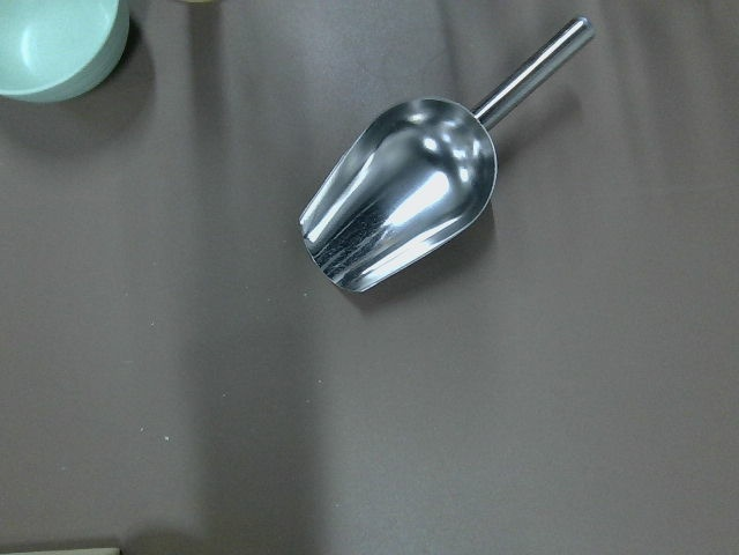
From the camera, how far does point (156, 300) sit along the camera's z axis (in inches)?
15.53

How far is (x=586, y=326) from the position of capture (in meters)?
0.376

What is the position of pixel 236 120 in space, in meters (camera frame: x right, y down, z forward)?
(-0.102, -0.118, 0.405)

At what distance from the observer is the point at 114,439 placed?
386mm

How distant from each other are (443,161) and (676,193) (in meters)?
0.171

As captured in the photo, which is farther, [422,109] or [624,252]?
[624,252]

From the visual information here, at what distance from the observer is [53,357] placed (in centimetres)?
39.4

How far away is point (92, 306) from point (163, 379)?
77 mm

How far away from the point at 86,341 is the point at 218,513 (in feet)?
0.520

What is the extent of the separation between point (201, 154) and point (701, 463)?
418mm

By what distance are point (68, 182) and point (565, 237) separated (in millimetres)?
374

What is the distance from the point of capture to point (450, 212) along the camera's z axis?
35.9 centimetres

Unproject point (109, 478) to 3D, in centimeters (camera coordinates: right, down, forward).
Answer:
(-18.8, 14.5, 38.3)

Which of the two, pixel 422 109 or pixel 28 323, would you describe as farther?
pixel 28 323

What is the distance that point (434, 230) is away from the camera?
1.171ft

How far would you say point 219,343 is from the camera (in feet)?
1.275

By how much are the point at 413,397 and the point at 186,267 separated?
0.191 m

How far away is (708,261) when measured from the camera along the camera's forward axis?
0.376 m

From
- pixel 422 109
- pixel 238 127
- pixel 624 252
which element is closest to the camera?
pixel 422 109

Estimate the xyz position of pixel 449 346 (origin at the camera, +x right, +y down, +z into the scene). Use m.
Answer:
(0.056, 0.050, 0.379)

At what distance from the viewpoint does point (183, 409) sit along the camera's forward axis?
38.5cm

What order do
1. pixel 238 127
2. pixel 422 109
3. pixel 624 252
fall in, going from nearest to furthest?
pixel 422 109
pixel 624 252
pixel 238 127
